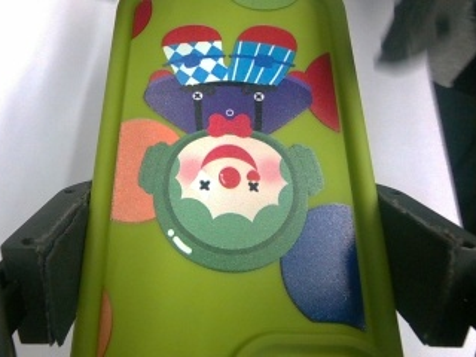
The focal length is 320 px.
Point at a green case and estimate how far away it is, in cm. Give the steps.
Pixel: (234, 269)
Endpoints: (94, 178), (372, 178)
Apparent span = 372 - 94 = 278 px
Real span ≈ 6.2 cm
Depth = focal length × real span / apparent span = 320 × 6.2 / 278 = 7.1 cm
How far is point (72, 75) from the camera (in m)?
0.194
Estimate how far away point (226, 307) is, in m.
0.064
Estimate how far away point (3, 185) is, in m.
0.165
